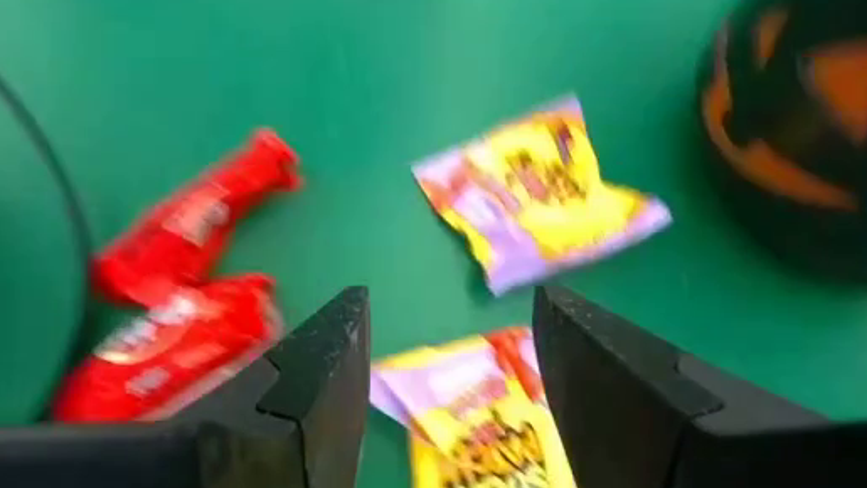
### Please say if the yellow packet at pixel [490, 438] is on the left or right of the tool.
right

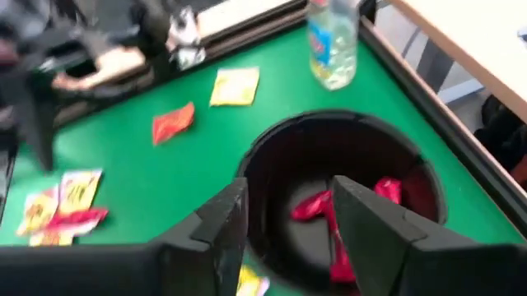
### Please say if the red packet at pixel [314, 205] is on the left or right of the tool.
right

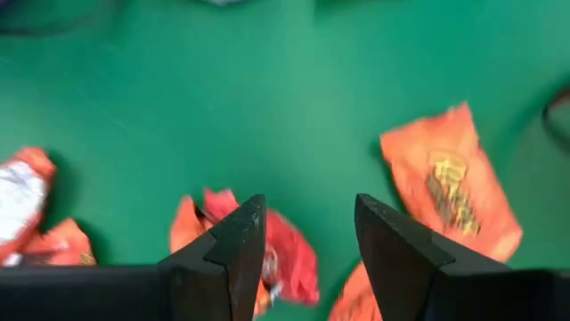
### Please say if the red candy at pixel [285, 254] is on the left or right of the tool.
left

